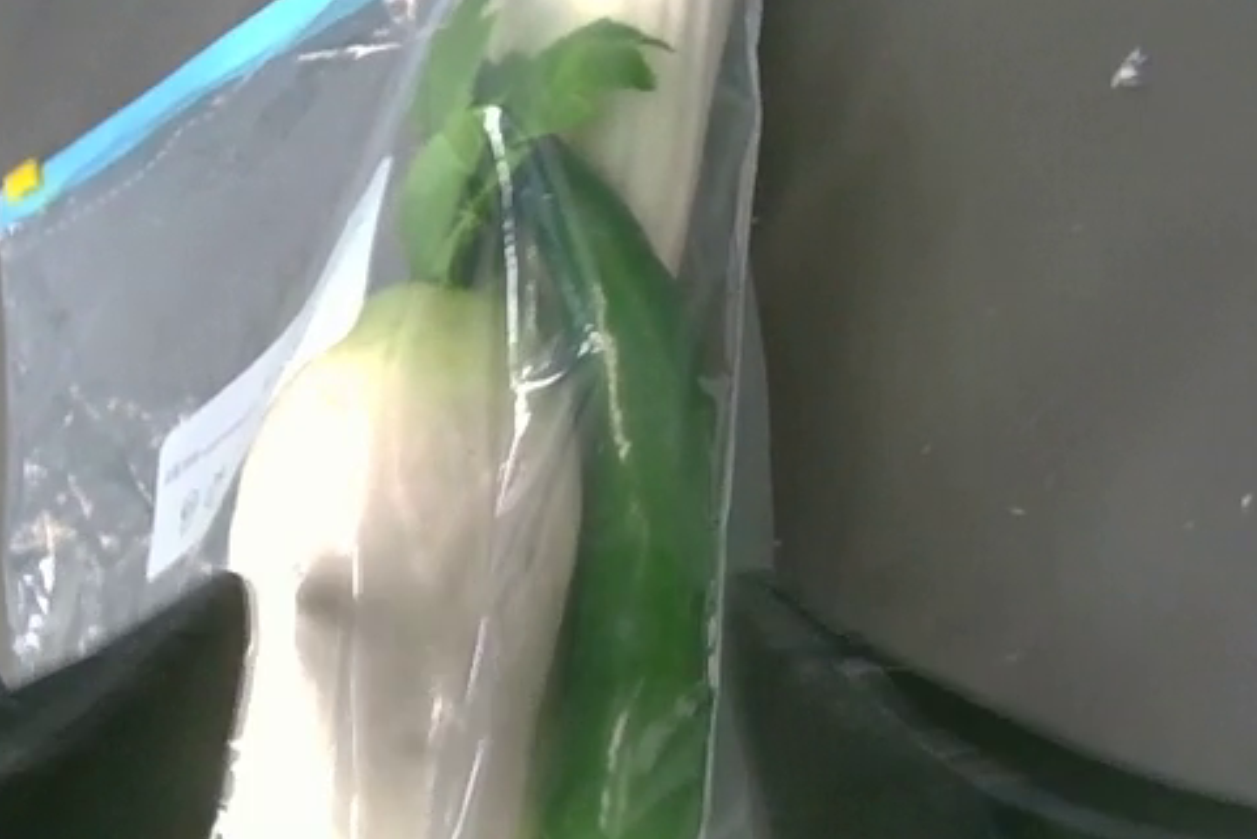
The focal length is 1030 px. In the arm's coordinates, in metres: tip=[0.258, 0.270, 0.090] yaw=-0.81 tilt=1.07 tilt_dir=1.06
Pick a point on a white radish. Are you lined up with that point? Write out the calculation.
White radish: at (398, 683)
Going straight down, the gripper lands at: (493, 594)
Error right in the image ≈ -0.014 m
Error up in the image ≈ -0.013 m
Image right, in the arm's axes = (cos(yaw), sin(yaw)) = (cos(-0.81), sin(-0.81)) = (0.689, -0.724)
Image up, in the arm's axes = (-sin(yaw), cos(yaw)) = (0.724, 0.689)
Move = error right · image right + error up · image up = -0.014 · (0.689, -0.724) + (-0.013) · (0.724, 0.689) = (-0.019, 0.001) m
New position = tip + move = (0.258, 0.270) + (-0.019, 0.001) = (0.239, 0.271) m
Distance to move = √((-0.019)² + 0.001²) = 0.019 m
Lined up (within 0.02 m)? 0.019 < 0.02, so yes
